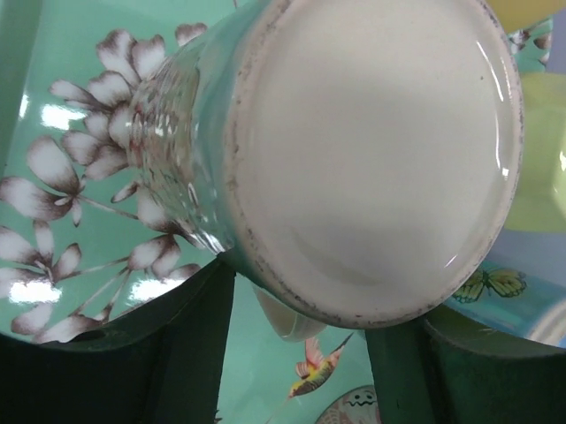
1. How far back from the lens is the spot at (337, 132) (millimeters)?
72 millimeters
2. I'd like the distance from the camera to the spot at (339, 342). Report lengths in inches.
10 inches
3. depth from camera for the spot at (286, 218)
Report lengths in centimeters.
7 centimeters
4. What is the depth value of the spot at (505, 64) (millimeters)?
78 millimeters
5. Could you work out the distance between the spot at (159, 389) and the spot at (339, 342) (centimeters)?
20 centimeters
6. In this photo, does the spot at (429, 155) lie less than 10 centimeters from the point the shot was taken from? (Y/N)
Y
